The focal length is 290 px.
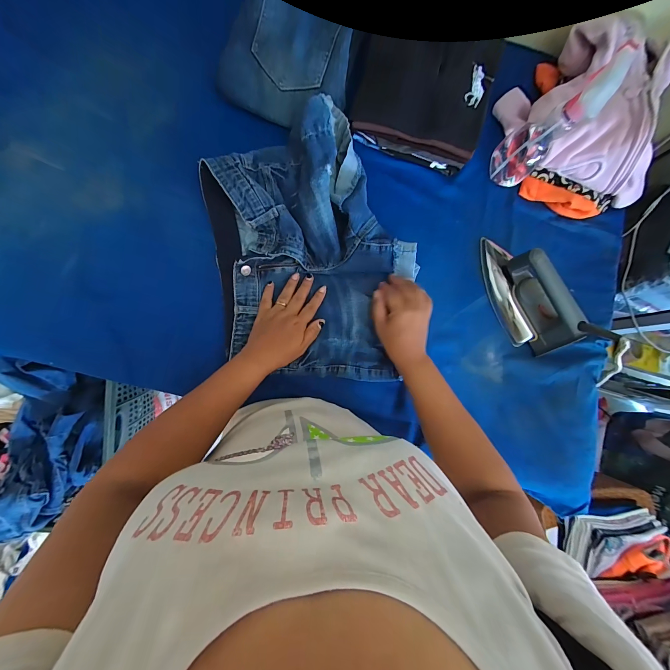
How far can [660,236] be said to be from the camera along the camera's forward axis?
0.67 meters

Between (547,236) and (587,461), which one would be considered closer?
(587,461)

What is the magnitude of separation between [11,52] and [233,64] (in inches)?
14.23

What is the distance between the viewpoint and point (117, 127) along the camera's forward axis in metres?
0.48

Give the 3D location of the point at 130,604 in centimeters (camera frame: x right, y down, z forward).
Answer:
(-10.4, 13.7, 14.6)

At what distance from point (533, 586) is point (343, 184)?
0.52 meters

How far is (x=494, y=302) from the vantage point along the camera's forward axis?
53.6 cm

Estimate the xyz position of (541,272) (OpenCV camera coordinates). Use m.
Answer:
(0.325, -0.098, 0.449)

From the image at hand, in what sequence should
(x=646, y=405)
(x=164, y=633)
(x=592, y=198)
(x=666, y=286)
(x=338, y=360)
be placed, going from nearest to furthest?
(x=164, y=633)
(x=338, y=360)
(x=592, y=198)
(x=666, y=286)
(x=646, y=405)

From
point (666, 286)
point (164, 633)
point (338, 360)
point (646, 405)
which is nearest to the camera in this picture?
point (164, 633)

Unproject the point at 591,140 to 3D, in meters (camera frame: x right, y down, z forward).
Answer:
(0.432, -0.327, 0.482)

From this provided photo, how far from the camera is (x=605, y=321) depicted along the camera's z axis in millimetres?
544

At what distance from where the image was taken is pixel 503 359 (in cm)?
52.5

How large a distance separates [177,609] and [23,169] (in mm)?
650

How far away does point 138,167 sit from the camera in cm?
47.7

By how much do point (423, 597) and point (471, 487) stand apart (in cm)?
21.6

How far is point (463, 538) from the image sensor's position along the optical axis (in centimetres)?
18.4

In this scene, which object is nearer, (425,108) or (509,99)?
(425,108)

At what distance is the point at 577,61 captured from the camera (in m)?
0.52

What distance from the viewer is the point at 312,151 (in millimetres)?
425

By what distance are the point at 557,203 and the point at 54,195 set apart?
865 millimetres

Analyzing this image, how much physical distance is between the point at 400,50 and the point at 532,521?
0.68m

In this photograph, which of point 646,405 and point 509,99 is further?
point 646,405
